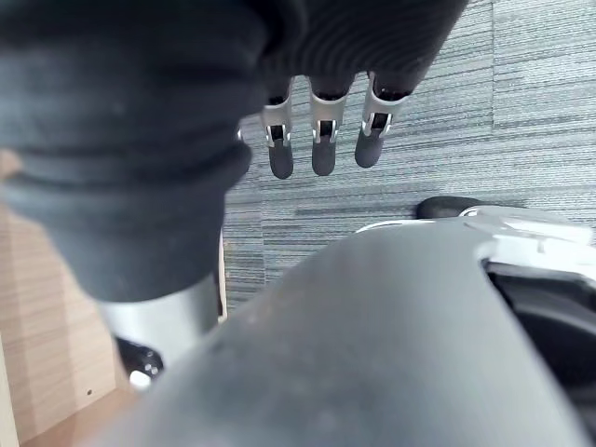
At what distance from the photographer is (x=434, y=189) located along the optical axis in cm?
55.5

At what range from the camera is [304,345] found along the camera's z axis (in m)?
0.066

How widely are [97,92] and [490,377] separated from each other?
136mm

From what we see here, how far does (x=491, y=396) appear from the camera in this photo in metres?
0.095

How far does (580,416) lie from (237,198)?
71.0 centimetres

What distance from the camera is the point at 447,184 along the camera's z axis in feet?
1.787

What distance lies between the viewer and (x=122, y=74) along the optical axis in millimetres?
37

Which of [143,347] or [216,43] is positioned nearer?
[216,43]

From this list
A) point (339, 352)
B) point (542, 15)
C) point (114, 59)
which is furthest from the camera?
point (542, 15)

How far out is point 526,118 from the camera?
0.487 metres

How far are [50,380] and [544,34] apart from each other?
4.072 ft

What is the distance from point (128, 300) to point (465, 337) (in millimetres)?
84

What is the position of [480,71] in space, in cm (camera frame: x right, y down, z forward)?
(34.2, -29.2, 50.5)

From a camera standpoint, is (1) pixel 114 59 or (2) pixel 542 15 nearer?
(1) pixel 114 59

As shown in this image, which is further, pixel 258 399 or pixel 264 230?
pixel 264 230

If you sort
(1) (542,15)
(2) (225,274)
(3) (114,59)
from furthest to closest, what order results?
(2) (225,274)
(1) (542,15)
(3) (114,59)

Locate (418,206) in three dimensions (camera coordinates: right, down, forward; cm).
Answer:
(25.8, -5.6, 56.8)

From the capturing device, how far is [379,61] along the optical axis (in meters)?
0.068

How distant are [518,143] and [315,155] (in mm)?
508

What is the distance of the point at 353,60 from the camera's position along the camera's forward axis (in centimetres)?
6.6

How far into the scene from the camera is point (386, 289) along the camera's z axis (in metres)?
0.083

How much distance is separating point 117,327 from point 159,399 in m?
0.027

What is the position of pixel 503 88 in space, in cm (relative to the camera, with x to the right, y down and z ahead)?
(37.5, -25.7, 49.5)
